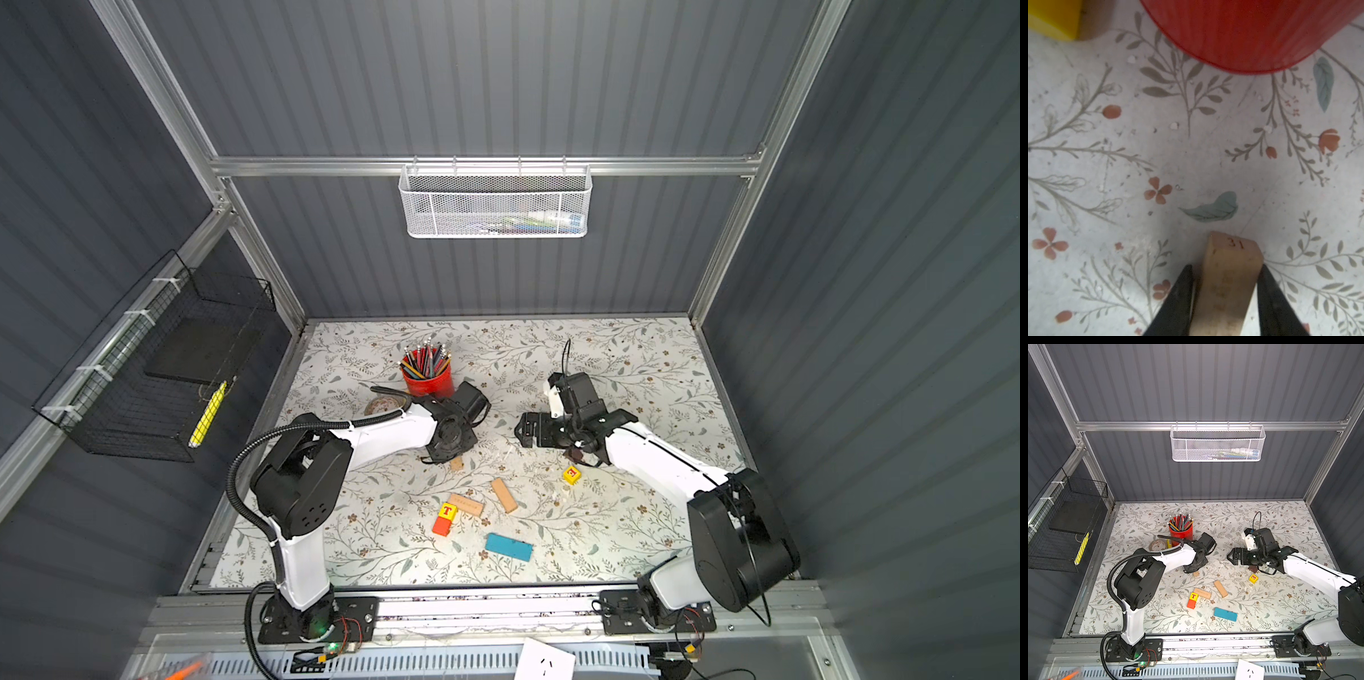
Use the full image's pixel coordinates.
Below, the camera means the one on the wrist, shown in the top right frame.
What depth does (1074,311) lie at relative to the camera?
0.344ft

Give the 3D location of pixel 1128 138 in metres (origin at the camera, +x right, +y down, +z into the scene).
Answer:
(-0.030, -0.013, 0.092)

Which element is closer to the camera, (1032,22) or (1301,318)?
(1032,22)

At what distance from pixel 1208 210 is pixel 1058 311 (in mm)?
87

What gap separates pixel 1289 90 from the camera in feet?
0.279

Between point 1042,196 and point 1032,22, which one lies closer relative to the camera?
point 1032,22

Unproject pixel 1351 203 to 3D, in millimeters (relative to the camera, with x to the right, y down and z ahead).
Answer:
(84, 18, 90)

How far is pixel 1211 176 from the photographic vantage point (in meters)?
0.093

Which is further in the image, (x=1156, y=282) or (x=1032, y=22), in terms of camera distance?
(x=1156, y=282)

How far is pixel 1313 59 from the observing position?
0.271 feet

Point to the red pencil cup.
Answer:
[1246, 31]

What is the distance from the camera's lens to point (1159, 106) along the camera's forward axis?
89 millimetres

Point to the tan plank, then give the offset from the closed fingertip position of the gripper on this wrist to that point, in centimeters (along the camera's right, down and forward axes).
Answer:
(1232, 261), offset (0.3, -1.2, -1.0)

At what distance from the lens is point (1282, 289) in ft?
0.322

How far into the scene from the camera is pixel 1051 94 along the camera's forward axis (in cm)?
9.1

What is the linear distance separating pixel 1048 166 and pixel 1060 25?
5.4 centimetres

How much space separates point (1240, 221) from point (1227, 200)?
13 mm

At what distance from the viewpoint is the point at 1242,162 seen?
9.1 centimetres

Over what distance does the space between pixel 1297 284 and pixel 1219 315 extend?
0.151 ft
